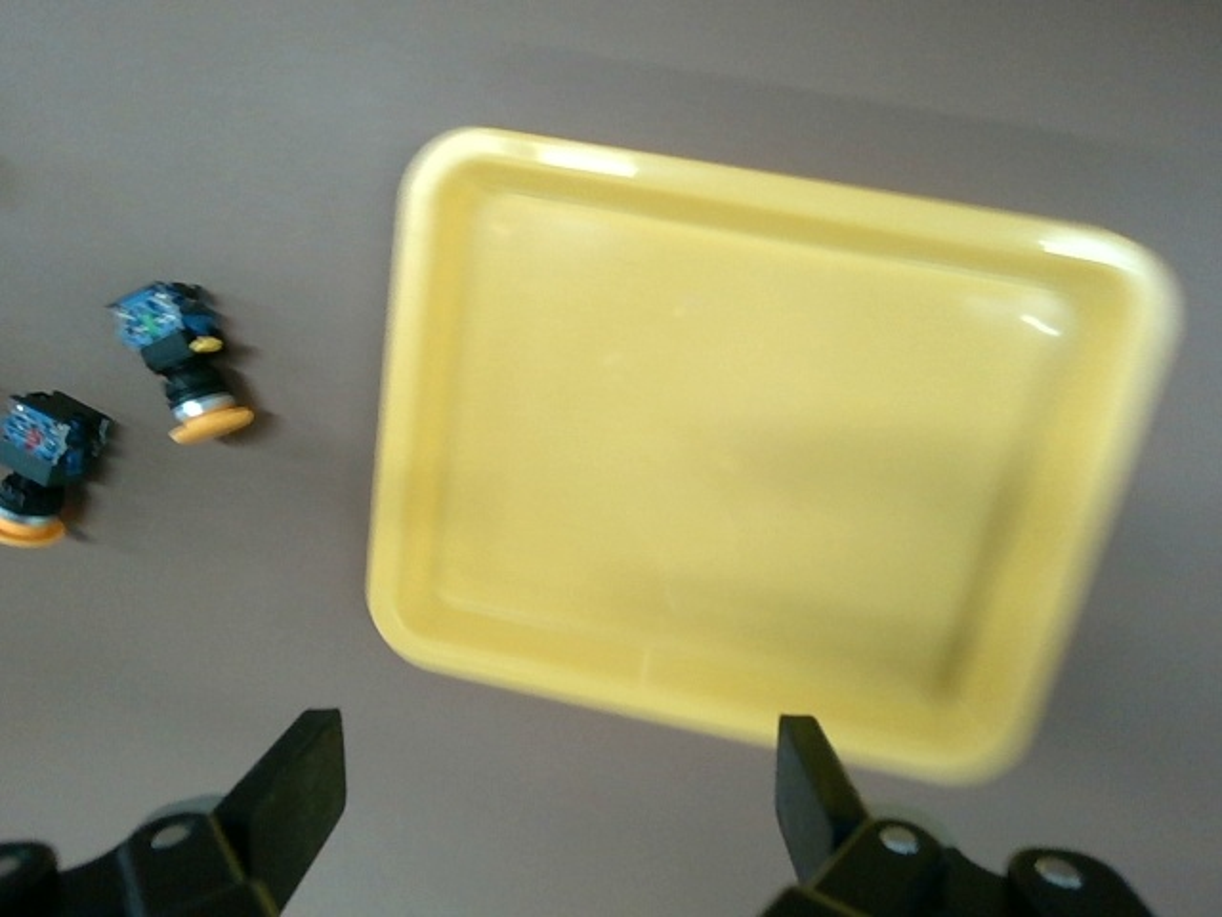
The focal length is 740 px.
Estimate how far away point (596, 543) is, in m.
0.39
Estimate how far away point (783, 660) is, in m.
0.39
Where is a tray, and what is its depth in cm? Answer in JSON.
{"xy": [764, 459], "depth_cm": 36.8}
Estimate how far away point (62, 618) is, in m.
0.43
